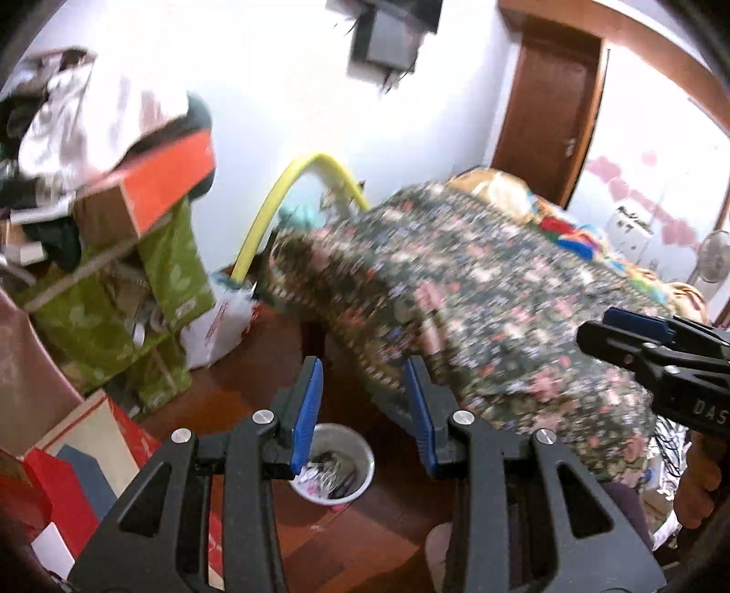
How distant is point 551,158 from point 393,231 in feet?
8.694

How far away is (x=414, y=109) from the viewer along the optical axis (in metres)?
1.393

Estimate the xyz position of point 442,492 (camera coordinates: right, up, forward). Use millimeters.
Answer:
(210, -543, 603)

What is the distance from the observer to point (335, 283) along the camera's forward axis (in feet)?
1.721

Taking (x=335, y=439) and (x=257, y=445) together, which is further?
(x=335, y=439)

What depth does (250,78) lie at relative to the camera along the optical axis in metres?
0.676

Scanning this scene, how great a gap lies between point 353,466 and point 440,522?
0.291 m

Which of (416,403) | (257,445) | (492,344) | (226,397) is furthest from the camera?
(226,397)

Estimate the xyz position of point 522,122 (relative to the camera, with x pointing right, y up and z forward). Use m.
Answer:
(1.605, 1.766, 2.140)

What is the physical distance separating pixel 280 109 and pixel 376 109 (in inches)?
21.93

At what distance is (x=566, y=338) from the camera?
455mm

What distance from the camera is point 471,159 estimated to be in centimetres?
236.9

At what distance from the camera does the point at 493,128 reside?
7.818 ft

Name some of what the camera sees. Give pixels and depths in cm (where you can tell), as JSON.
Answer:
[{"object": "floral cloth", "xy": [479, 319], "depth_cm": 46.2}, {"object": "white bag", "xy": [219, 324], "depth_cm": 78.3}, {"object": "brown door", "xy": [548, 105], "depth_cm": 185.1}, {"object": "yellow hoop", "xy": [274, 205]}, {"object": "small white bin", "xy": [367, 461], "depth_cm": 50.3}]

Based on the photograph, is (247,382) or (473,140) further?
(473,140)

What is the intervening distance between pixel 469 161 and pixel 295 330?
2.349 meters

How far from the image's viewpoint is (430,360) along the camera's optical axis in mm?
440

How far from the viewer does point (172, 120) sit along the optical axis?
36.1cm
